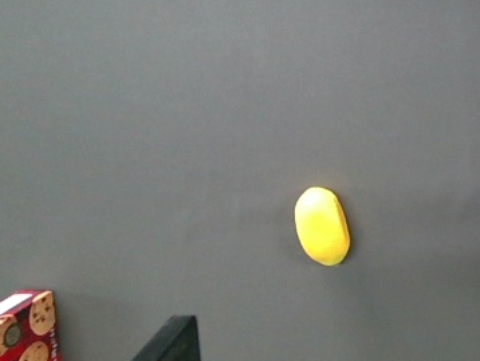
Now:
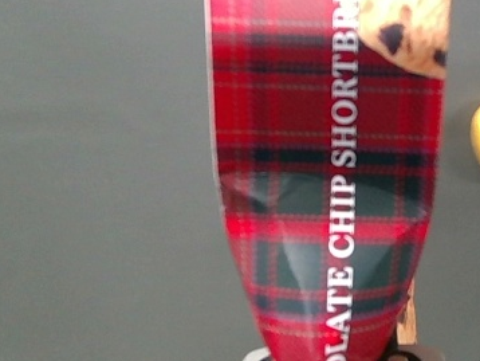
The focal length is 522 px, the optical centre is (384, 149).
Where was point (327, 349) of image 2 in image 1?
moved
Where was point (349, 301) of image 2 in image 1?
out of view
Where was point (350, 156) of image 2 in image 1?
out of view
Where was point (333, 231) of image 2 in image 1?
out of view
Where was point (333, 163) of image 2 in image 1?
out of view
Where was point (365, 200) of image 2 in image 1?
out of view
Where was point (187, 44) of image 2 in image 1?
[28, 161]
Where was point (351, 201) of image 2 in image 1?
out of view
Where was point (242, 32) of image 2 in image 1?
out of view
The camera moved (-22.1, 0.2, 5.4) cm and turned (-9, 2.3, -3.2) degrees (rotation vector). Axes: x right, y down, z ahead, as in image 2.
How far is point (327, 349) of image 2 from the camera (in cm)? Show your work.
Same point in image 1: it moved, so can't triangulate
Depth by eye ≈ 8.5 cm
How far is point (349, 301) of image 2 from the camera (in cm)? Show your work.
Same point in image 1: out of view, so can't triangulate
Depth by eye ≈ 8.4 cm
